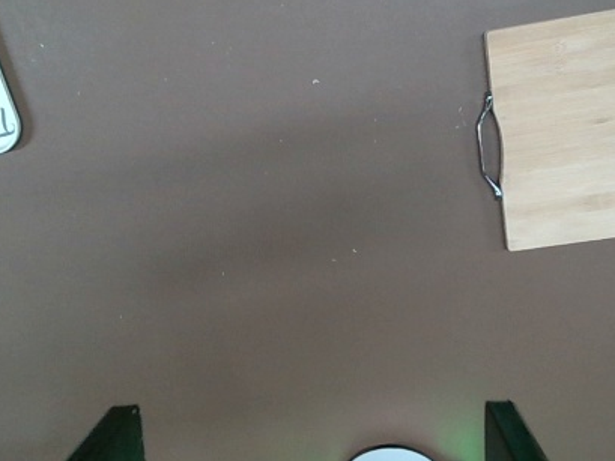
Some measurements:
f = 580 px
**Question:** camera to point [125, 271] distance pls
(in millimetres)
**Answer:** 709 millimetres

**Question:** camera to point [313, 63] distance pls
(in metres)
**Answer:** 0.596 metres

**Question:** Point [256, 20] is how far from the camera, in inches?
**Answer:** 23.2 inches

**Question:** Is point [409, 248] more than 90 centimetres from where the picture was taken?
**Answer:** no

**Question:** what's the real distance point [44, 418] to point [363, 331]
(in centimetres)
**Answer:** 44.2 centimetres

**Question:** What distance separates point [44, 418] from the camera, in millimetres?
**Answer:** 800 millimetres

